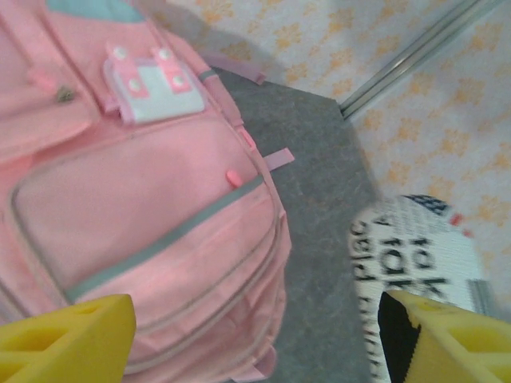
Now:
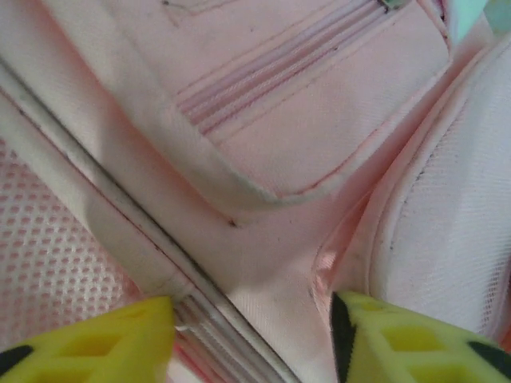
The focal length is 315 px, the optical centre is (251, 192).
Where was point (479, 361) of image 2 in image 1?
on the gripper
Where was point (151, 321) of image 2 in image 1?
on the gripper
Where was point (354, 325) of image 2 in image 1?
on the gripper
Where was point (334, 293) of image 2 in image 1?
on the gripper
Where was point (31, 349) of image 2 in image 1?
on the gripper
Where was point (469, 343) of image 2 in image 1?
on the gripper
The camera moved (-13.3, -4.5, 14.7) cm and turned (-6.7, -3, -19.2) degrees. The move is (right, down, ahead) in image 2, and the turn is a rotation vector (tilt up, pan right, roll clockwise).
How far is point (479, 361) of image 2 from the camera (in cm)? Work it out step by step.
Same point in image 1: it moves with the camera, so can't triangulate
Depth ≈ 5.5 cm
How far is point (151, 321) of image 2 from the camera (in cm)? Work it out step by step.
Same point in image 1: it moves with the camera, so can't triangulate
Depth ≈ 7.3 cm
